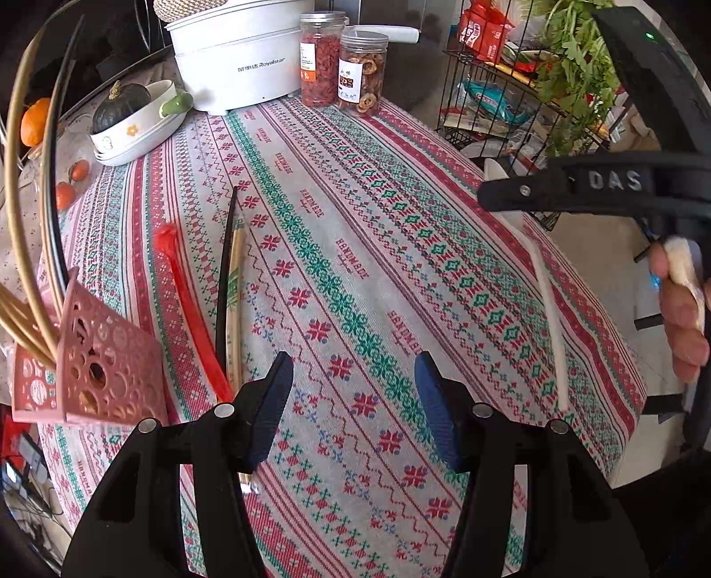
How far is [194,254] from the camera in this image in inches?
8.07

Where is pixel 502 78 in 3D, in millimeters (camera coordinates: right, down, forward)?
(217, -312, 268)

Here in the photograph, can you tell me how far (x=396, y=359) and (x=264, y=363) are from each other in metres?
0.086

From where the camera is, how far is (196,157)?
10.49 inches

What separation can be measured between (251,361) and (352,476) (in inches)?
3.87

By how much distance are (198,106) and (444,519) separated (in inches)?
21.53

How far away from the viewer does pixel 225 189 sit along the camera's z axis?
24.1 cm

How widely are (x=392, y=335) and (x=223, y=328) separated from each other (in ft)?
0.385

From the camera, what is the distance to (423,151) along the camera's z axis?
0.281 meters

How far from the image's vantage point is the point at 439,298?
196mm

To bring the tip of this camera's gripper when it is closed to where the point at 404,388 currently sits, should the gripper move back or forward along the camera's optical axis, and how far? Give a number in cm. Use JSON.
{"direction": "forward", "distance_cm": 3.4}

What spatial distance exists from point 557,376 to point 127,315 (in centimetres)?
31.2

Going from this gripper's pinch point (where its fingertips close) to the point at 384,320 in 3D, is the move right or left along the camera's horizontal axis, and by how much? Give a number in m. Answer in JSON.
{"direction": "right", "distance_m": 0.020}

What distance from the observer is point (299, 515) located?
0.404 feet

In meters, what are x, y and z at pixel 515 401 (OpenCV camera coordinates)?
(0.111, 0.077, 0.155)

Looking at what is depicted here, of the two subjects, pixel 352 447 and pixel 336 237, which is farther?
pixel 336 237

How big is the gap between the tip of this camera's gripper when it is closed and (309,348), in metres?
0.053

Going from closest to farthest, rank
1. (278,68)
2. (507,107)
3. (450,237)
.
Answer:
1. (450,237)
2. (278,68)
3. (507,107)

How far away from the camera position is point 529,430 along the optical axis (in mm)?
63

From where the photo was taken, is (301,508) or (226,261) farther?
(226,261)

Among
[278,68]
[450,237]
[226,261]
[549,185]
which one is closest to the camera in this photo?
[549,185]

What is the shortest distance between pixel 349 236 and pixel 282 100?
0.290 m

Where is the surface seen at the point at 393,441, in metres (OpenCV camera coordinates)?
(0.023, 0.092, 0.149)

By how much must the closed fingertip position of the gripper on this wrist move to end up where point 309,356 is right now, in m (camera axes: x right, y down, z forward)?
(-0.029, 0.008, 0.042)

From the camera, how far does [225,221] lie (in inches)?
8.79

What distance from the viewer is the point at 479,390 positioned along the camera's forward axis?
16.3 cm

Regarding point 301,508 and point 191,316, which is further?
point 191,316
